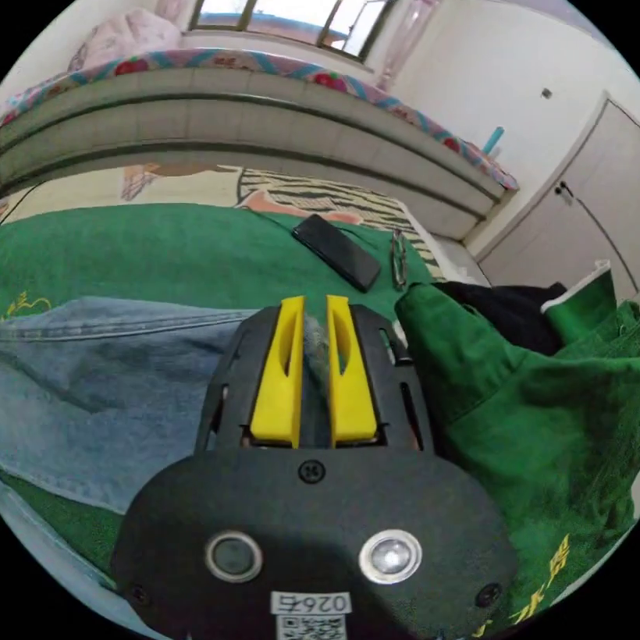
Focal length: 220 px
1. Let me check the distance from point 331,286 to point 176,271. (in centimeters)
34.2 cm
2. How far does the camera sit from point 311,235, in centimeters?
54.3 cm
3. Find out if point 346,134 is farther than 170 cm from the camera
no
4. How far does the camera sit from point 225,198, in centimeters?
55.7 cm
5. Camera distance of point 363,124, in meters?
1.034 m
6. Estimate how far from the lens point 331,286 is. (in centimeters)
50.5 cm
